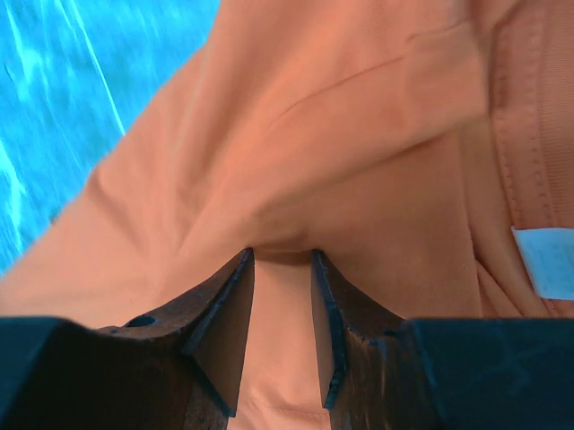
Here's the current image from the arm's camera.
> How far ahead along the tool axis is the cloth seen at (359, 134) from the TCP? Answer in inches.
0.4 inches
> Looking at this frame, should the TCP go left to align with the white neck label seen at (543, 260)?
No
> From the camera, how far is the white neck label seen at (543, 260)? Answer in inches.
4.3 inches
> Right or left: which way to slide the gripper toward the cloth seen at (359, 134)?
Right
